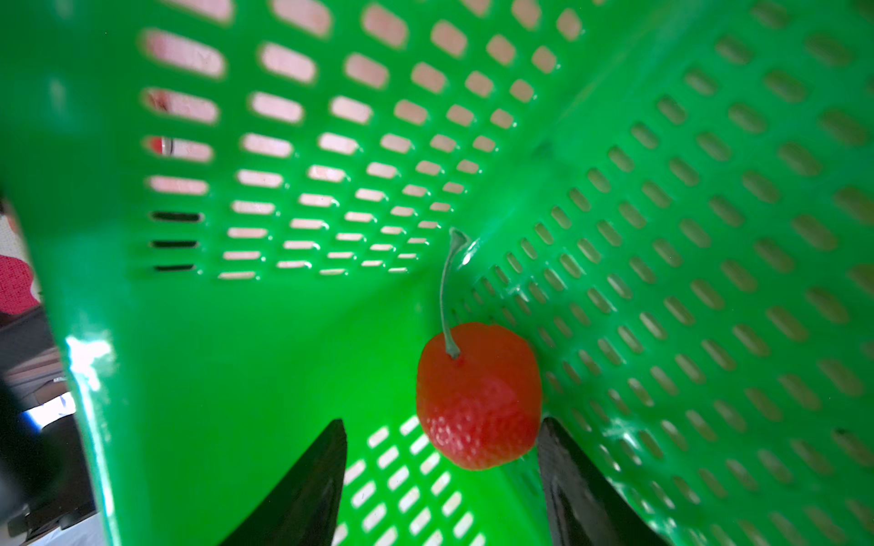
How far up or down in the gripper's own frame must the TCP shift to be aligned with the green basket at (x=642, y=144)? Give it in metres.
0.079 metres up

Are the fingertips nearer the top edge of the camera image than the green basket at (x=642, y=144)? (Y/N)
N

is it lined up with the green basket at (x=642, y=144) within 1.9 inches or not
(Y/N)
N

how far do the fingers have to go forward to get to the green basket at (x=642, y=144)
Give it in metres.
~0.020 metres

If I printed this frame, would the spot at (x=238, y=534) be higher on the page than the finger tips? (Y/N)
N

